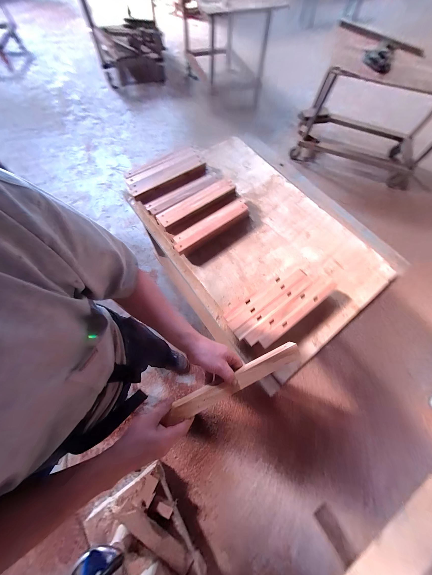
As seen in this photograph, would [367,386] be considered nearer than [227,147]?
No

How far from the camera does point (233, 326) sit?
0.589m

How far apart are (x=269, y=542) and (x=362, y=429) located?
0.881 meters

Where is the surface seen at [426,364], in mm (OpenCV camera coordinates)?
(1382, 503, 1242)

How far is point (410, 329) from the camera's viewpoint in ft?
4.365

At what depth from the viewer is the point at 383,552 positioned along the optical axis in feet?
1.077

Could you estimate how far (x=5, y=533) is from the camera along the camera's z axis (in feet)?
0.777

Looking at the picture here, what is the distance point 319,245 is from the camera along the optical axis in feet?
2.402

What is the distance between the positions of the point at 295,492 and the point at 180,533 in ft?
1.941

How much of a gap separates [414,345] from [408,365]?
0.144m

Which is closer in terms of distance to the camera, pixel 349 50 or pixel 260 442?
pixel 260 442

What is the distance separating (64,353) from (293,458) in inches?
51.97

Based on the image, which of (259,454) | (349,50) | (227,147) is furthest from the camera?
(349,50)

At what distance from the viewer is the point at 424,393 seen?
1206mm

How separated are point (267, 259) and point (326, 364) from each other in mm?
1068

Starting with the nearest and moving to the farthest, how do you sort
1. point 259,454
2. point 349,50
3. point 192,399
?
point 192,399 < point 259,454 < point 349,50

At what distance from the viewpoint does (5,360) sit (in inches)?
6.36

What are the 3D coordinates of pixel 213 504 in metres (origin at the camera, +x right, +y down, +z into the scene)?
(-0.013, 1.136, 0.999)

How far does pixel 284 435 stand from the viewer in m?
1.062

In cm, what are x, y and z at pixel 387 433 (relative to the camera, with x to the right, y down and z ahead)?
(111.0, 94.7, 123.4)

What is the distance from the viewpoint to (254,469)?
1.050 meters

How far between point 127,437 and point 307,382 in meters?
1.189

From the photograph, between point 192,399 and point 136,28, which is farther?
point 136,28
